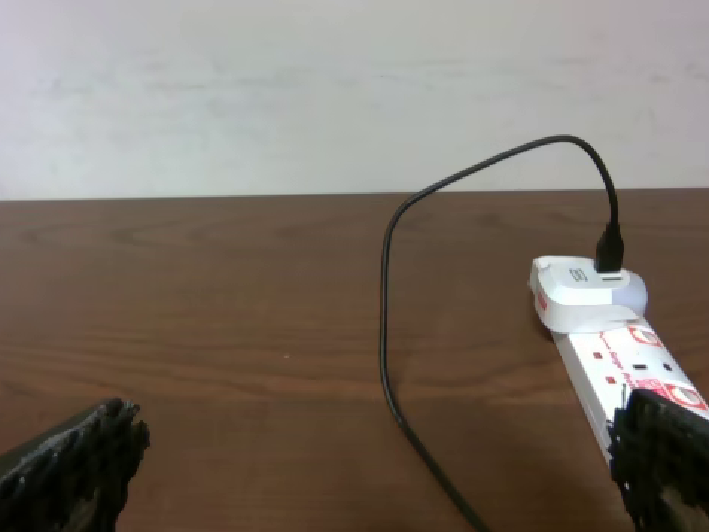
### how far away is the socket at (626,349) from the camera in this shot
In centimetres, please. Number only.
30.1

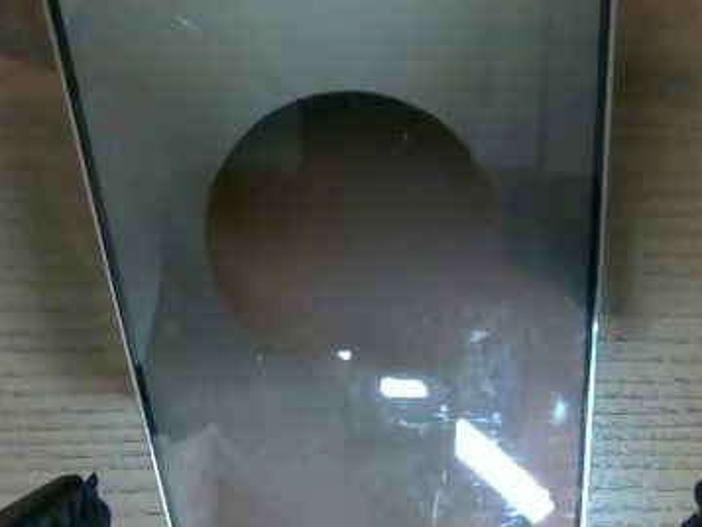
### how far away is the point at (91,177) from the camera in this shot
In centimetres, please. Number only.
10.6

